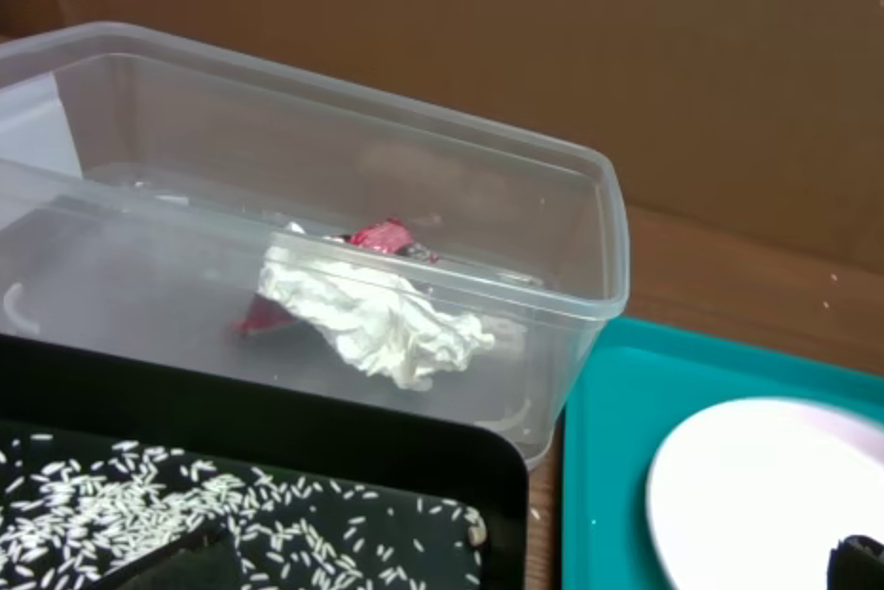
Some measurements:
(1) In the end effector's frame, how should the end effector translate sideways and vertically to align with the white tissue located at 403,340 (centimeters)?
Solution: left 5.9 cm / down 4.7 cm
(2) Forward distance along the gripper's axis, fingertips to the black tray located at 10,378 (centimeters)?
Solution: 14.4 cm
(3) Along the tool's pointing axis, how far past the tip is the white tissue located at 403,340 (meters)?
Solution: 0.174 m
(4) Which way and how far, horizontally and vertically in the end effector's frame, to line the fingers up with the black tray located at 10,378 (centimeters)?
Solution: left 21.3 cm / down 5.0 cm
